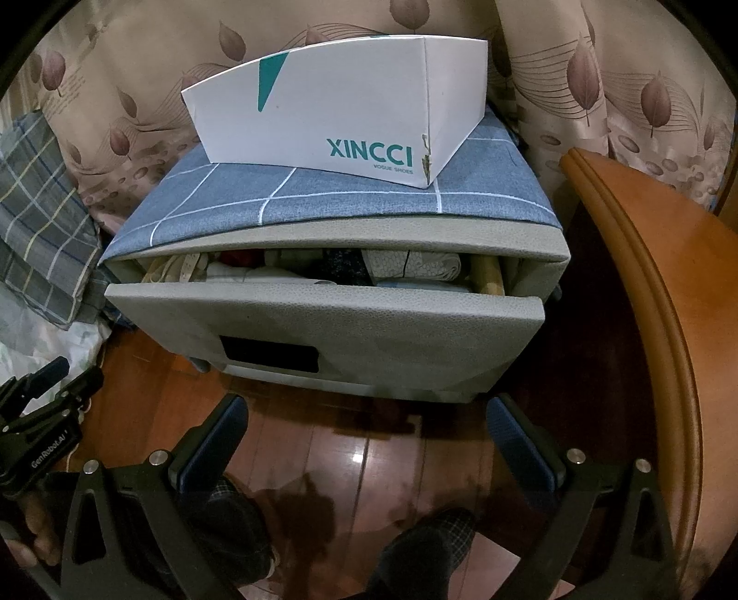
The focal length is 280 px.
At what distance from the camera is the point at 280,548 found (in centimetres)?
40.3

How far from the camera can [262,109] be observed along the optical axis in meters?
0.19

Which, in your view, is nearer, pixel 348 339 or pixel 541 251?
pixel 541 251

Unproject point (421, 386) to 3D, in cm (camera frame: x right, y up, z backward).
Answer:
(5.5, -7.4, -27.7)

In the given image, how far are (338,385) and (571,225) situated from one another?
42.4 centimetres

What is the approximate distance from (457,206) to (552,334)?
0.664 ft

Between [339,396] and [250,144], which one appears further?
[339,396]

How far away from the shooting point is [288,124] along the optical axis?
0.638ft

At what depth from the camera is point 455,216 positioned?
0.576ft

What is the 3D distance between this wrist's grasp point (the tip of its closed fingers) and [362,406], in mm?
462

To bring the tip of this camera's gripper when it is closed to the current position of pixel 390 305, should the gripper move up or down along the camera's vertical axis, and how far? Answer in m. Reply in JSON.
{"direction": "up", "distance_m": 0.041}

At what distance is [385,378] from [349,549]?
1.350 feet

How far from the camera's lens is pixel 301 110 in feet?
0.58

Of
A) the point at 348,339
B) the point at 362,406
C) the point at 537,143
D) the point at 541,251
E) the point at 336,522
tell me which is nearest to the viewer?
the point at 541,251

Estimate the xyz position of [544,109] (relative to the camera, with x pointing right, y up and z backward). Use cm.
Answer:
(21.4, 24.6, -22.6)

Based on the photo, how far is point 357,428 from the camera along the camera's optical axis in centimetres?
53.9

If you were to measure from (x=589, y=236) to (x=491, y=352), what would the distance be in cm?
16.5

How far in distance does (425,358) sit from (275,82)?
0.26m

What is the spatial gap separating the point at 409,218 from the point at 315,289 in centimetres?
7.8

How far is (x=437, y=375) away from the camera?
0.815 ft

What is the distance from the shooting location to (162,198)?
10.55 inches

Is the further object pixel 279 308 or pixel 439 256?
pixel 439 256

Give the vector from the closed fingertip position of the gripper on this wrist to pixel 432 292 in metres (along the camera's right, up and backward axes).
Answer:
(0.041, 0.049, -0.048)

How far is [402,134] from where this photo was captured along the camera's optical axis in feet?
0.53

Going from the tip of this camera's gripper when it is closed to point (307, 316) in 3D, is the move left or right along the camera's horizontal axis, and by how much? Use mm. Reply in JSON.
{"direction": "left", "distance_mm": 43}

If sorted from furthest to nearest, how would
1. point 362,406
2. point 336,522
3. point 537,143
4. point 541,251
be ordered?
point 362,406 → point 336,522 → point 537,143 → point 541,251

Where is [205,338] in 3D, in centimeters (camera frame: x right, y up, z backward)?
(-17.1, -2.7, -26.5)
